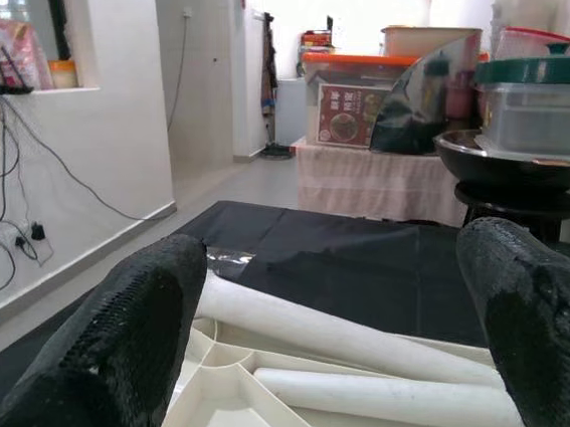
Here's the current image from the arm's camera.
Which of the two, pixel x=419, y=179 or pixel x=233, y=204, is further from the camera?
Pixel x=419, y=179 sits farther back.
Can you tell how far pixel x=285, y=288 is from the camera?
Looks like 50.4cm.
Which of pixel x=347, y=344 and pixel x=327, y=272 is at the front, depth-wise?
That would be pixel x=347, y=344.
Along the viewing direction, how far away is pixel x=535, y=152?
About 80.4cm.
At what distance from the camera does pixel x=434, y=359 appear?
34.0cm, roughly.
